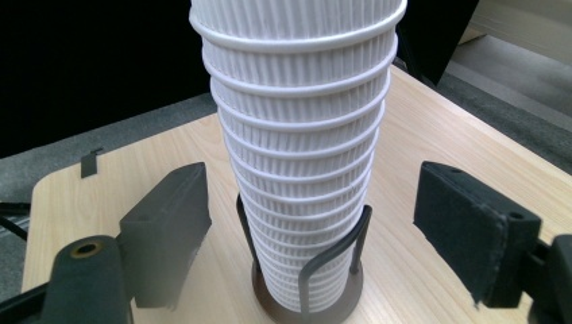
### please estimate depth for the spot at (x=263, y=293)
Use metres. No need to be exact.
Approximately 0.27 metres.

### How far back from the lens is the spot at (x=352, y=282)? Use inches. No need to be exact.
I'd estimate 11 inches.

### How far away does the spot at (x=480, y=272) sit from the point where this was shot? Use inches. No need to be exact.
Roughly 3 inches.

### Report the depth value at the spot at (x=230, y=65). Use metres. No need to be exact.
The depth is 0.10 metres.

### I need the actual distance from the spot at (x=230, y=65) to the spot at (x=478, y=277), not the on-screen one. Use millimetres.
It's about 93 millimetres.

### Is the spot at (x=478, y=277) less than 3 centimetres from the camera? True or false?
False.

